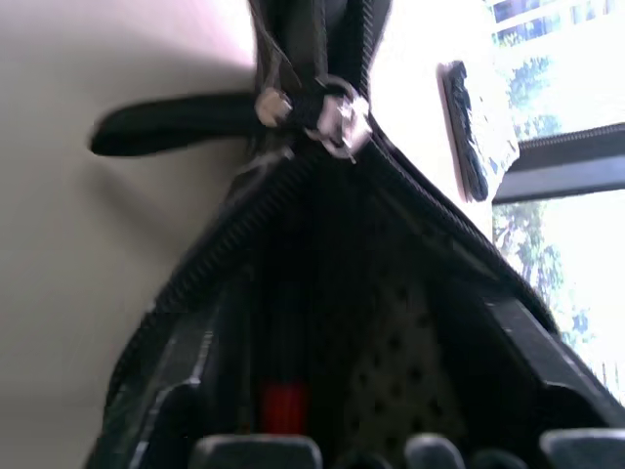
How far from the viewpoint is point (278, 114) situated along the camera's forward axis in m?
0.07

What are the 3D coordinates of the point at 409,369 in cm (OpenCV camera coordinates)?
(2.1, 2.7, 7.8)

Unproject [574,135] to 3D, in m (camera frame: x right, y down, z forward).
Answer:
(0.574, -0.213, 0.819)

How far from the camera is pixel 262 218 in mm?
70

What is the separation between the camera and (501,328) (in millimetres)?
61

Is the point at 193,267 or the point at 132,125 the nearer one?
the point at 193,267

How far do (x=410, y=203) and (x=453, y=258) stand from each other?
0.01 meters

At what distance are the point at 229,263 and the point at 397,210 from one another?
0.109 ft

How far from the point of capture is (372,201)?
3.08 inches

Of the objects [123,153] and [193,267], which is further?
[123,153]

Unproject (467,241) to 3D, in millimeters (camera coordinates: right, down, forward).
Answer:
(29, 1, 69)

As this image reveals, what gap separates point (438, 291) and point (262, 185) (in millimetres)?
40

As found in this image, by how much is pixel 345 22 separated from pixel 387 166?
30mm

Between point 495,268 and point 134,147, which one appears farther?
point 134,147

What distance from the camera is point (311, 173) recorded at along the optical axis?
80mm

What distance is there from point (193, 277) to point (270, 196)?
2.0 centimetres

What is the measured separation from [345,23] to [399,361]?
69mm

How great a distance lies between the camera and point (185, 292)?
0.210 feet

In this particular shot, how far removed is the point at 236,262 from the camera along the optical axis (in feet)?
0.23

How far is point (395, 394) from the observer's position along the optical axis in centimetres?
7.9

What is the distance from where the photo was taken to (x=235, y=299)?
69 millimetres
